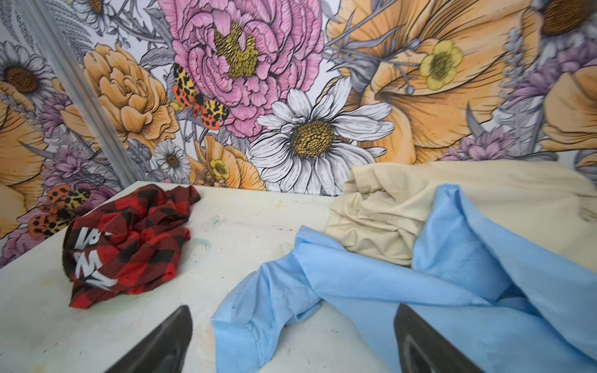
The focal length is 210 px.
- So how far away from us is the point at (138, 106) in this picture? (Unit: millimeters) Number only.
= 579
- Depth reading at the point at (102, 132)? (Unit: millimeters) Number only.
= 635
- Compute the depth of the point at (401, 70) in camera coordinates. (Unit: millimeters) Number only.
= 365
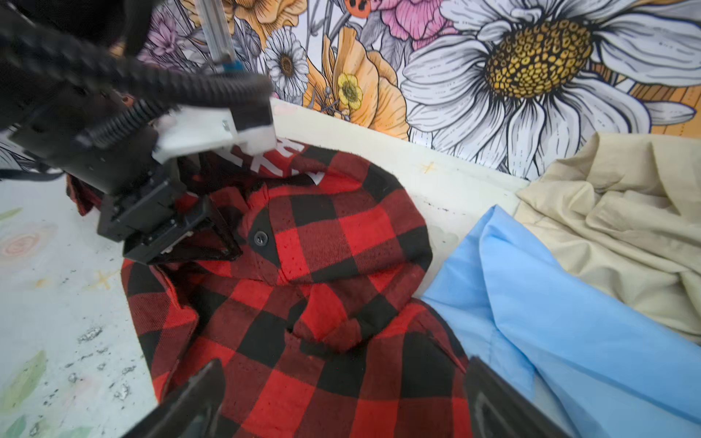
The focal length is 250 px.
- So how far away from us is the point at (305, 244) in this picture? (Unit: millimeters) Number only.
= 217
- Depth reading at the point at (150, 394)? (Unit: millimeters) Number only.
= 192
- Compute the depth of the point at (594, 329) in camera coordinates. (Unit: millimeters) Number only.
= 175
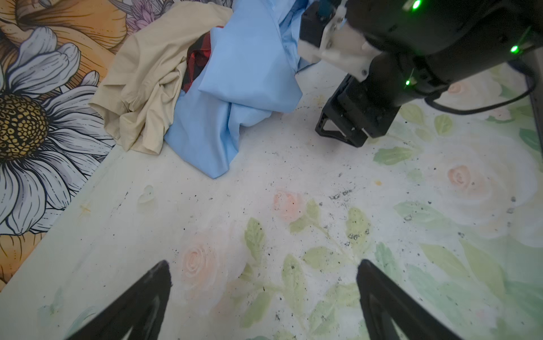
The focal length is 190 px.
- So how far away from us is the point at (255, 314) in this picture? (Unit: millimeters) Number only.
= 226
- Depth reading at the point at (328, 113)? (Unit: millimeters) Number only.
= 227
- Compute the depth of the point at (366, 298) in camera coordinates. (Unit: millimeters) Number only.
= 89
